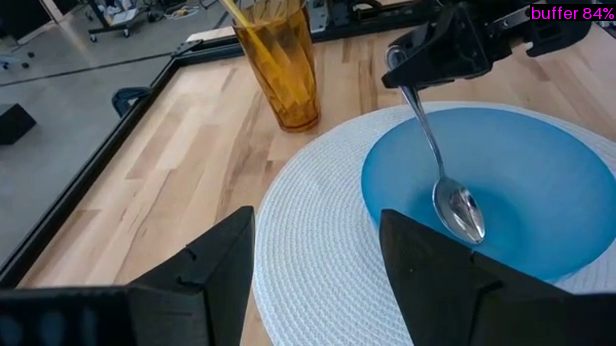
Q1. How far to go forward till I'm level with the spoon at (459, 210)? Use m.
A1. 0.172

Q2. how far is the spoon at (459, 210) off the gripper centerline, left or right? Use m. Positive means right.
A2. 0.142

